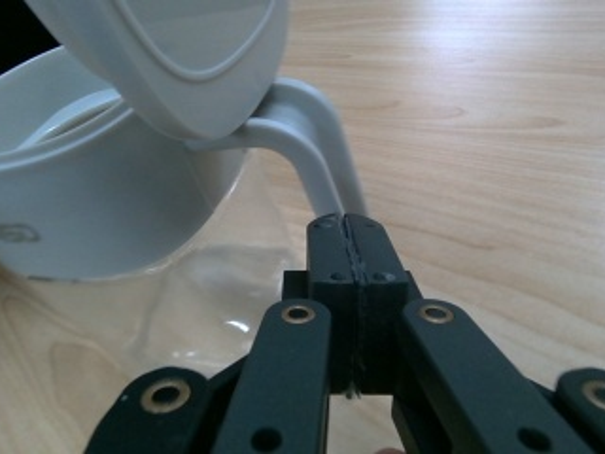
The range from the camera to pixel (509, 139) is 8 in.
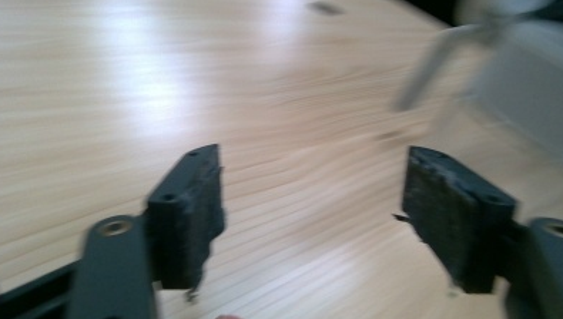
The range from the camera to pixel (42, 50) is 9 in.
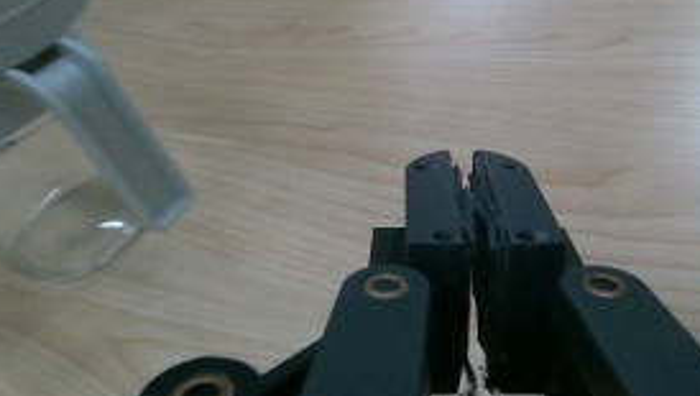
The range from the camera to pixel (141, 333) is 8 in.
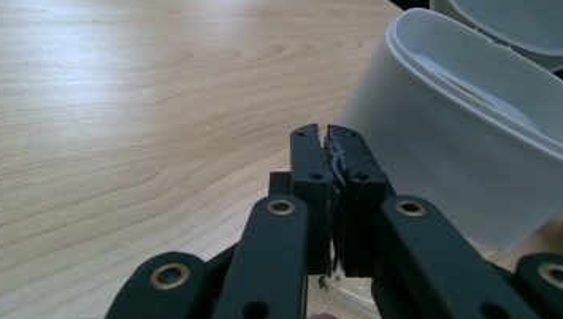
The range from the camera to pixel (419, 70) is 4 in.
